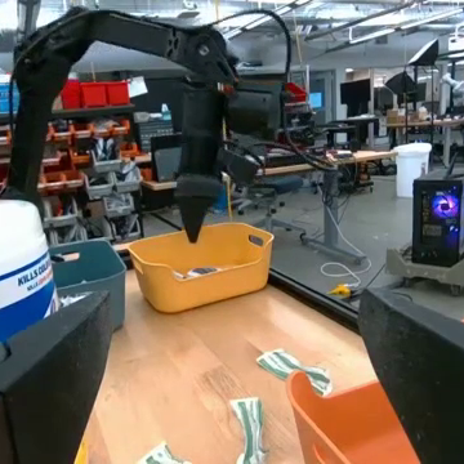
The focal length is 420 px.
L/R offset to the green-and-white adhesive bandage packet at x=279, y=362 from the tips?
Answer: About 3.1 inches right, I think.
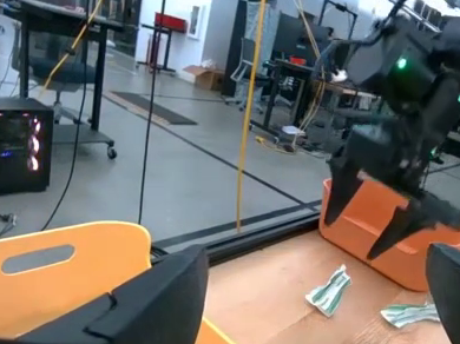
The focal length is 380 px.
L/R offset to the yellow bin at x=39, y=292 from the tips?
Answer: About 7.1 inches left, I think.
